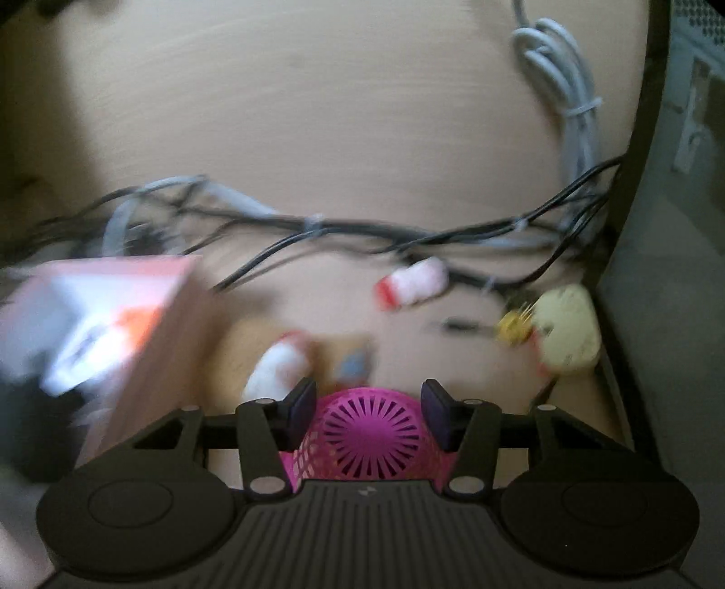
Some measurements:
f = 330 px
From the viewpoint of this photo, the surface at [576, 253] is 22.2 cm away.
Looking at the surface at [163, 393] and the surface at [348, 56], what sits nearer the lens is the surface at [163, 393].
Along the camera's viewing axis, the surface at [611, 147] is 19.6 cm out.
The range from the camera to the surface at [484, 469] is 6.1 cm.
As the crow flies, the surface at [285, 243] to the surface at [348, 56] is 15.2 cm.
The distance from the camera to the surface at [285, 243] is 24.6 cm.
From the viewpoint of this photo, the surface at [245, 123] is 24.2 cm away.
